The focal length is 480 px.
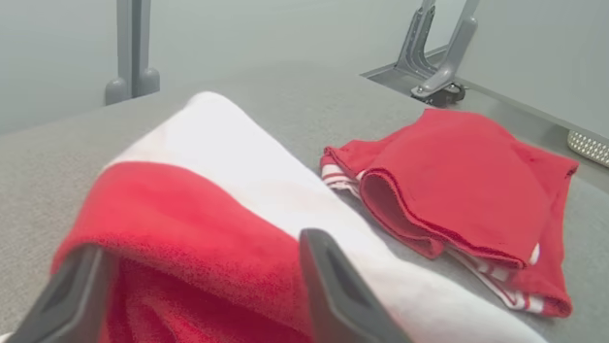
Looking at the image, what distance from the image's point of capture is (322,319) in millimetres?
87

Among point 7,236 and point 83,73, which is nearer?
point 7,236

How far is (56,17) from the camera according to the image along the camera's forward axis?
636mm

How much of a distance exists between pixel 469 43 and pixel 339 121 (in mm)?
1032

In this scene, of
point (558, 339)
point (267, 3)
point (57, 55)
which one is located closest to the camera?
point (558, 339)

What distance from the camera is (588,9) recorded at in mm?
1197

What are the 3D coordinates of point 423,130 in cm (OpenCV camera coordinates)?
(10.0, -3.4, 44.0)

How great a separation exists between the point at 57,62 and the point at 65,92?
5.1 centimetres

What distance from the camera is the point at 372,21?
133.4cm

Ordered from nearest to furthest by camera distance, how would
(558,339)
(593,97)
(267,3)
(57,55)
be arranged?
(558,339) < (57,55) < (267,3) < (593,97)

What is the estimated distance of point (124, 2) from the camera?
0.714 meters

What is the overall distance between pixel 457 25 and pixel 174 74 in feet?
2.862

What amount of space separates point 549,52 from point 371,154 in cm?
105.7

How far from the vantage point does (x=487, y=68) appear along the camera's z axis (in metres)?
1.389

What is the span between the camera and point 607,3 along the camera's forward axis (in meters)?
1.169

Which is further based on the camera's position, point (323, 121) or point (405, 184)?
point (323, 121)

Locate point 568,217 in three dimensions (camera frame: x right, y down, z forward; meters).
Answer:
(0.226, 0.041, 0.452)

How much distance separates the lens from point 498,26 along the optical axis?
1.341 m

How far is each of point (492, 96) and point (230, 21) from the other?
31.71 inches

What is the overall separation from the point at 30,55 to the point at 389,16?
3.284 ft

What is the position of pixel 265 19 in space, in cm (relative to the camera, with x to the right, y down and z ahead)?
(-8.2, -30.5, 99.4)

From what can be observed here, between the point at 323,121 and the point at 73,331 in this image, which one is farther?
the point at 323,121

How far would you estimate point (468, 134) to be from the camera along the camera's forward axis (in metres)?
0.451
